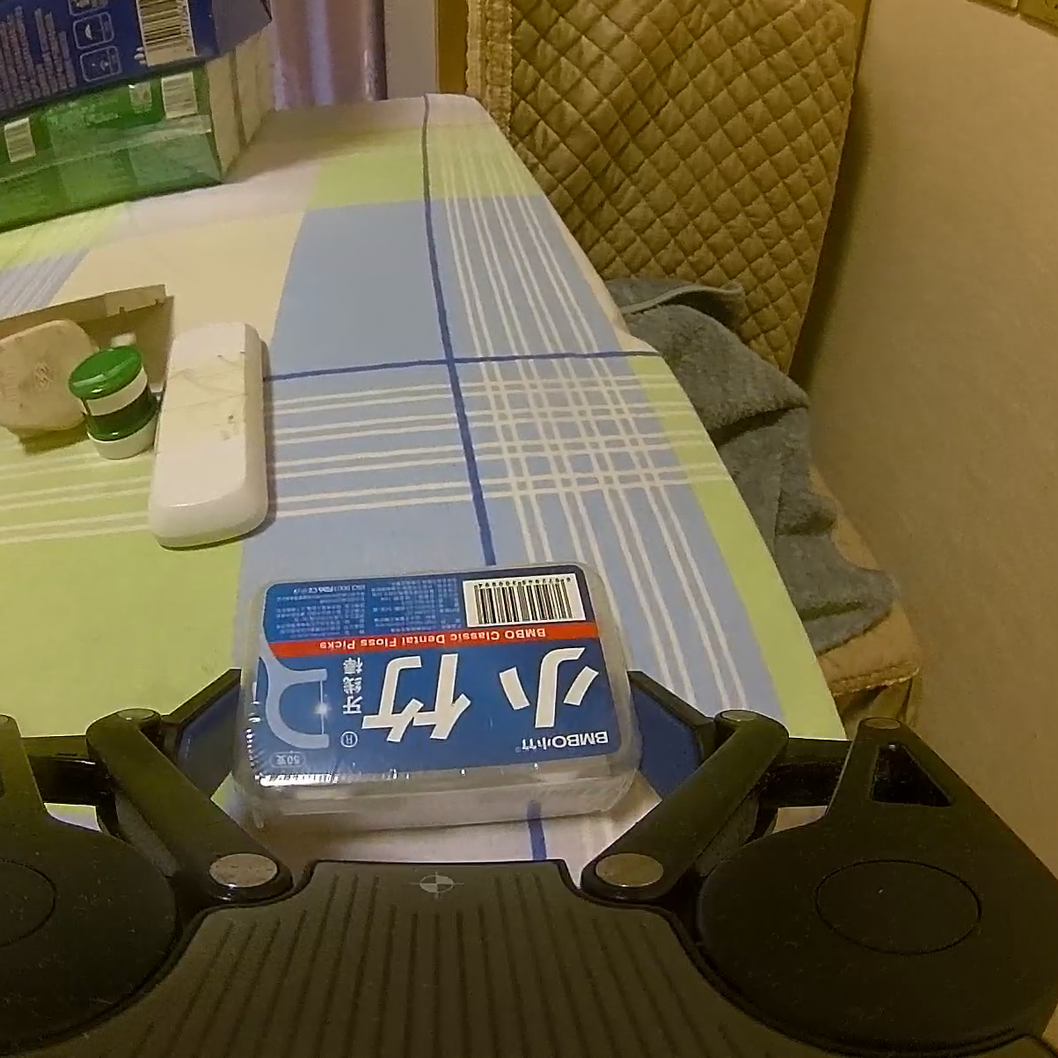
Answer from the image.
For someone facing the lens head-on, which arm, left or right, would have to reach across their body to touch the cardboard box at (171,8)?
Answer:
left
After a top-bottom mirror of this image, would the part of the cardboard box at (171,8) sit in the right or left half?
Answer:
left
